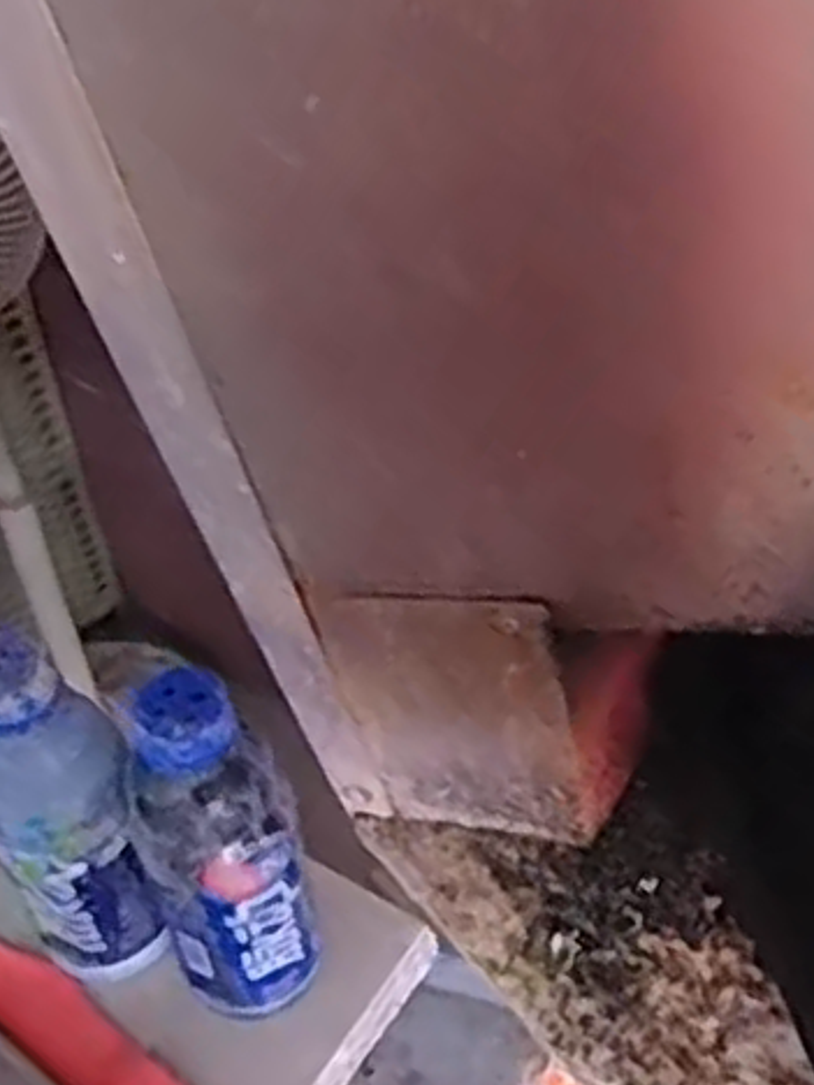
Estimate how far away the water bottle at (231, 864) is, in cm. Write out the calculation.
Edge pixels: (173, 665), (269, 1017)
Physical size ≈ 16.2 cm
Apparent size = sqrt((269 - 173)^2 + (1017 - 665)^2) = 365 px
Focal length ≈ 1330 px
Depth = focal length * physical size / apparent size = 1330 * 16.2 / 365 = 59.0 cm
